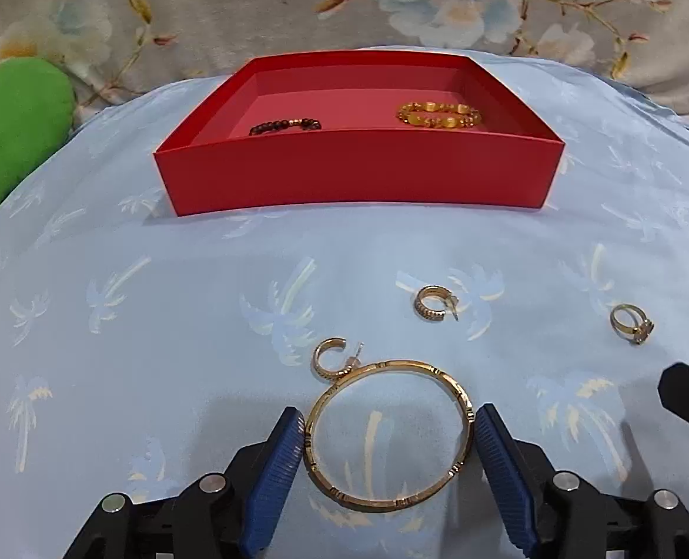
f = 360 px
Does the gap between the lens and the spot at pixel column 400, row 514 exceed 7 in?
Nope.

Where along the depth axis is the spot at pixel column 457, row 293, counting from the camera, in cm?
16.0

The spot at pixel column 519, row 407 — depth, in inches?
4.7

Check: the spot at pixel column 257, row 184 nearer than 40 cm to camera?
Yep.

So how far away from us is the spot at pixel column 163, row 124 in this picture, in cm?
33.5

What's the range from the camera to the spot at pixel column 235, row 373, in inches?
5.5

